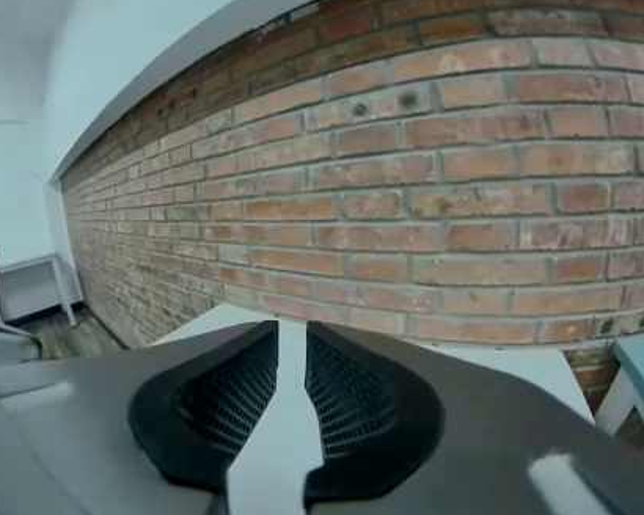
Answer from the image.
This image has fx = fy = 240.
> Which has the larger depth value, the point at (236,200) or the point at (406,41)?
The point at (236,200).
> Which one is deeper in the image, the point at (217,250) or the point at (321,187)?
The point at (217,250).
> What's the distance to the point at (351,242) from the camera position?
441 millimetres.
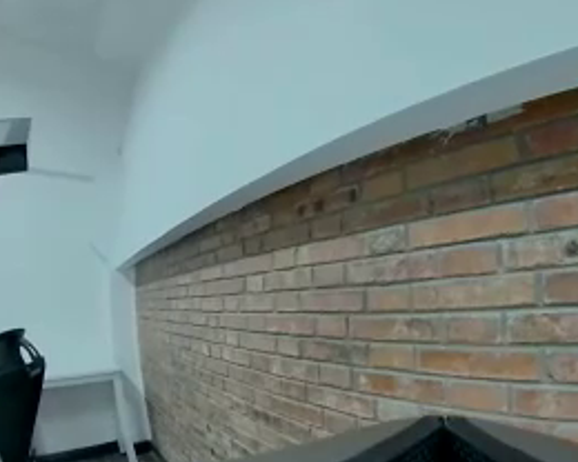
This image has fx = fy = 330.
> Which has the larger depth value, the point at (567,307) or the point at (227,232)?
The point at (227,232).
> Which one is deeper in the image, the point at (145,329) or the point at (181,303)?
The point at (145,329).
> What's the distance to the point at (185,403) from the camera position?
1646 millimetres.
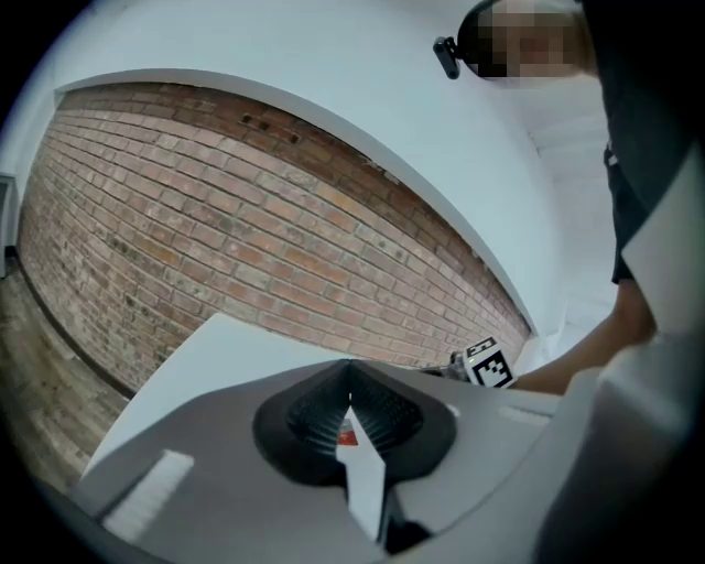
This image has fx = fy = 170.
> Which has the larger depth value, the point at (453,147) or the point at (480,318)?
The point at (480,318).
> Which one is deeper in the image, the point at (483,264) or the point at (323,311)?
The point at (483,264).
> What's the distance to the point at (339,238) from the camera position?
530 millimetres.
